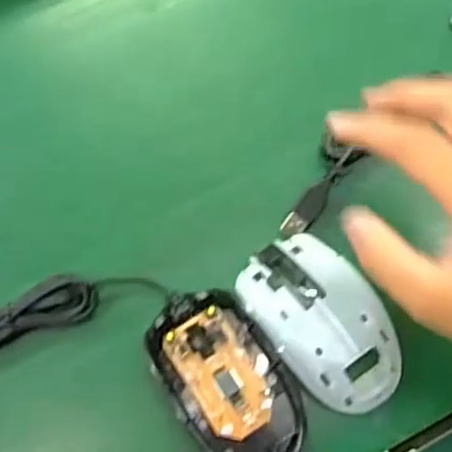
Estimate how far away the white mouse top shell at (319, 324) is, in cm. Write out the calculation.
Endpoints: (267, 245), (386, 402)
Actual size: about 10.6 cm
Apparent size = sqrt((386 - 267)^2 + (402 - 245)^2) = 197 px
Focal length: about 630 px
Depth = focal length * actual size / apparent size = 630 * 10.6 / 197 = 33.9 cm
